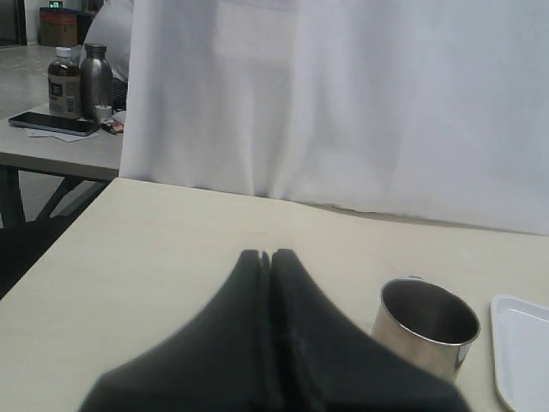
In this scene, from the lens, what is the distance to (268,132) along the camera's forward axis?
26.64 inches

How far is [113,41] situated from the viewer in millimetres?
1072

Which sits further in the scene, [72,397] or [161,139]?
[161,139]

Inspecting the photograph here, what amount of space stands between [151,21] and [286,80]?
213 millimetres

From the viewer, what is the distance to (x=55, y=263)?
481 millimetres

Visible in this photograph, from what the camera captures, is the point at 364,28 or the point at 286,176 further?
the point at 286,176

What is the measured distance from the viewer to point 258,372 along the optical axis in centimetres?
5.9

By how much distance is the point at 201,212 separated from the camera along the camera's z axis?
637 mm

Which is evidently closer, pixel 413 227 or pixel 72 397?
pixel 72 397

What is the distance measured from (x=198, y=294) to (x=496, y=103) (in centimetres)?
51.3

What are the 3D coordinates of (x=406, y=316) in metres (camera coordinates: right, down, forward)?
(0.125, 0.121, 0.397)

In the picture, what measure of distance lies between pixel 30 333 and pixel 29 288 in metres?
0.068

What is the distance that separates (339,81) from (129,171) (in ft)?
1.214

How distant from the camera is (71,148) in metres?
0.819

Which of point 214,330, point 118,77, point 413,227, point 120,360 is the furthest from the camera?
point 118,77

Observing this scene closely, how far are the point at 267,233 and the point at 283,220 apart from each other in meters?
0.054

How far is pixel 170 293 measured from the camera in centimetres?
45.9

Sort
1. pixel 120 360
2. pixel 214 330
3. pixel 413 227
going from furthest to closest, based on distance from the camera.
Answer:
pixel 413 227 > pixel 120 360 > pixel 214 330

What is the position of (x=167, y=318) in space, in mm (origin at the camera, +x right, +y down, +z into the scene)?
(-105, 131, 425)

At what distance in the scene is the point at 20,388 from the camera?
1.092 feet

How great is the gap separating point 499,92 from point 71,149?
74.4cm

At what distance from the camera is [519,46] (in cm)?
61.1

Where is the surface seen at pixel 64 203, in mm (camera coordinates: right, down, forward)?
(-490, 40, 1004)
